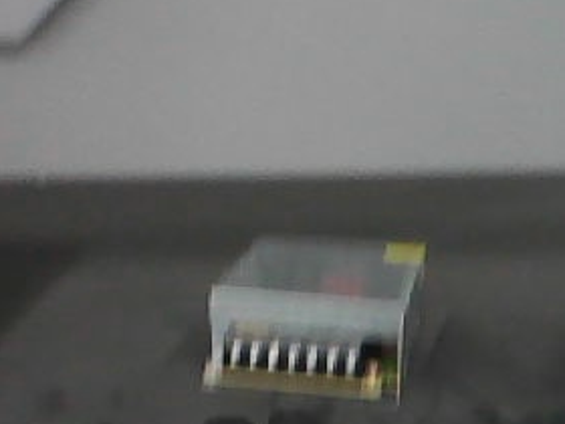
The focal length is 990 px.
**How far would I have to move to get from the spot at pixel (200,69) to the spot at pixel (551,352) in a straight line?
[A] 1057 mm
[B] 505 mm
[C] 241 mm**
B

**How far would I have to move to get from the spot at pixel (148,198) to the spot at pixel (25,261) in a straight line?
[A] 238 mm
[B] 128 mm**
A

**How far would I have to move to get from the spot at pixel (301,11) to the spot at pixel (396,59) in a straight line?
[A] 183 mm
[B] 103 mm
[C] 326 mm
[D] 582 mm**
B

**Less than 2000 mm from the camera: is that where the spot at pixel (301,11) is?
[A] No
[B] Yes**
B

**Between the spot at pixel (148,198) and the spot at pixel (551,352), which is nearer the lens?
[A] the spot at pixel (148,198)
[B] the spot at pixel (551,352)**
B

